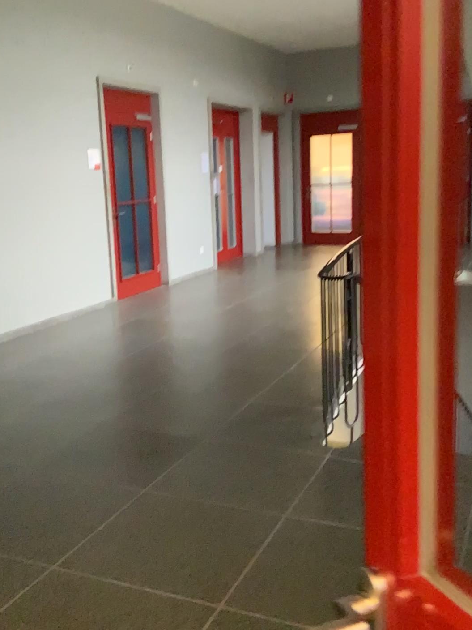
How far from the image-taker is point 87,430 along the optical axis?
4.09 metres

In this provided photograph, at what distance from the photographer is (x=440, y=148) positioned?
0.57 m

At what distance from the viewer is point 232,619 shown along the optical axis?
237cm

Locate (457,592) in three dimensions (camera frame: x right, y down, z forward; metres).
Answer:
(0.19, 0.24, 0.62)

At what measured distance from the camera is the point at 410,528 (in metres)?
0.61

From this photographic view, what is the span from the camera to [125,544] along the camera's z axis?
2.85 meters

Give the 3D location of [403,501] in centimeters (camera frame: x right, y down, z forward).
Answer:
(14, 15, 60)

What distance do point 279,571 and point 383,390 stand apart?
2.20 metres

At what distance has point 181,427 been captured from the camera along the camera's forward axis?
13.5ft

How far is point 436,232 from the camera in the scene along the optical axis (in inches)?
23.3

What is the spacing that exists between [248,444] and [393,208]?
132 inches

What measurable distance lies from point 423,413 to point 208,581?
215 centimetres

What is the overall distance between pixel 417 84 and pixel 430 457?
324 mm

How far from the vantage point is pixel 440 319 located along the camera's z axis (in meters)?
0.61

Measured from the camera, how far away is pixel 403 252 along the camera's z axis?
0.58m

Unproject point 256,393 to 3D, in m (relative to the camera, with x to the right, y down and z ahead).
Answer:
(0.13, 0.52, 4.70)
